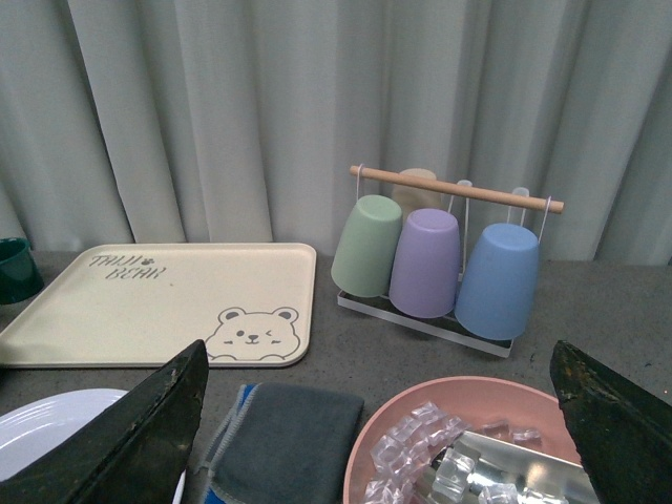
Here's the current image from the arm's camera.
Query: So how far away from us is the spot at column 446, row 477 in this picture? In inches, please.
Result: Approximately 11.2 in.
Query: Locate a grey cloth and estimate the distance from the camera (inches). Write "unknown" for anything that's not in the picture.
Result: column 289, row 435, 15.0 in
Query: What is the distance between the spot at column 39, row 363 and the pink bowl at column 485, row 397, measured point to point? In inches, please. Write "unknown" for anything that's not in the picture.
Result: About 19.2 in apart.
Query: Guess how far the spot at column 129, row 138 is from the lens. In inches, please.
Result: Roughly 22.7 in.
